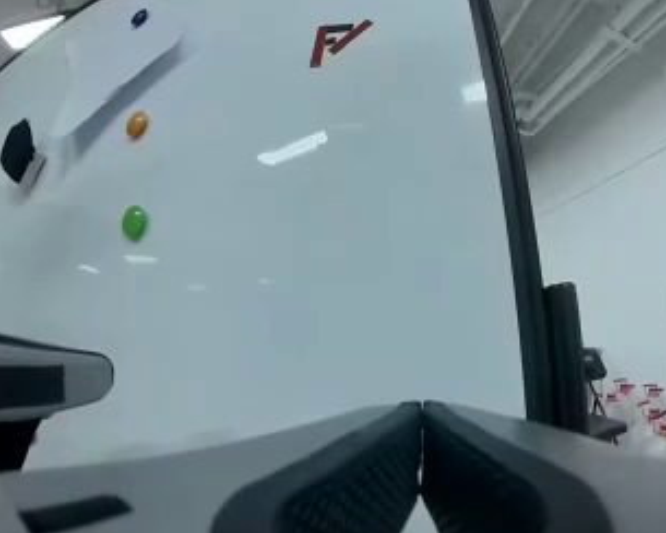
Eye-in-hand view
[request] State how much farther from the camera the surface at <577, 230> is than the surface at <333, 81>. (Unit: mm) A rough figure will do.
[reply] 2175
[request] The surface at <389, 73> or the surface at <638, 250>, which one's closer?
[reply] surface at <389, 73>
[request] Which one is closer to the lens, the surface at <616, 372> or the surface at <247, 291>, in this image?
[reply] surface at <247, 291>
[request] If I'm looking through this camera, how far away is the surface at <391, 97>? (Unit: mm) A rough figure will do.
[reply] 260
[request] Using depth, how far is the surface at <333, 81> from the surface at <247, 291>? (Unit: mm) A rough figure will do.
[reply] 200
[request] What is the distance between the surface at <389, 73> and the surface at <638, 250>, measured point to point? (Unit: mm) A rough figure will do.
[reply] 2667
